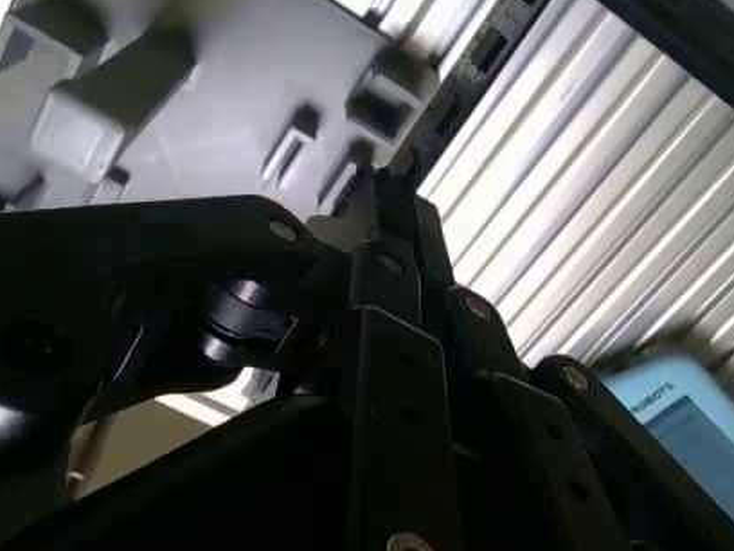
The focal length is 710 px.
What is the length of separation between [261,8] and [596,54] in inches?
7.01

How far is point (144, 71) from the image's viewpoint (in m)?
0.314

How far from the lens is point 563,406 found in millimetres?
100

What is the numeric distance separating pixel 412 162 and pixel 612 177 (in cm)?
28.1

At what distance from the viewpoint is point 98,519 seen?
0.208 feet

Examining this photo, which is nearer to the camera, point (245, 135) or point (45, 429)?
point (45, 429)

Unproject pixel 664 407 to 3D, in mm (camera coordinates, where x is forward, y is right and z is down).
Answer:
(452, 189, 84)

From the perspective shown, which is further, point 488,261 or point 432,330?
point 488,261

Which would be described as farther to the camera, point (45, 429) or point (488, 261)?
point (488, 261)

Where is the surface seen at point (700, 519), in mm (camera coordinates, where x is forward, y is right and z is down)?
(92, 43, 31)

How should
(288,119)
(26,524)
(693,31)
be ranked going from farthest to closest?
1. (288,119)
2. (693,31)
3. (26,524)

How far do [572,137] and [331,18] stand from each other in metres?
0.149

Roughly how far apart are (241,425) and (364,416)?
0.57 inches

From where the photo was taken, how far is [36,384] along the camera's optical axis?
6.7 cm

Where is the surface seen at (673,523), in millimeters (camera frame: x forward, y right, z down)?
(92, 40, 32)

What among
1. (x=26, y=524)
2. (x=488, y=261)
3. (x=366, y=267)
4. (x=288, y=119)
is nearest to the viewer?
(x=26, y=524)

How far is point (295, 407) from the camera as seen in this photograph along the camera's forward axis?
88mm

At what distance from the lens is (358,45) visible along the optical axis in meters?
0.367

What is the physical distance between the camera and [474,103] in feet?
0.527

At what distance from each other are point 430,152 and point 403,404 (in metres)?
0.091

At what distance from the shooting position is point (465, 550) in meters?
0.068

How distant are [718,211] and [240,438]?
414 mm

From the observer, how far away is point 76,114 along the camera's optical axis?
243 millimetres
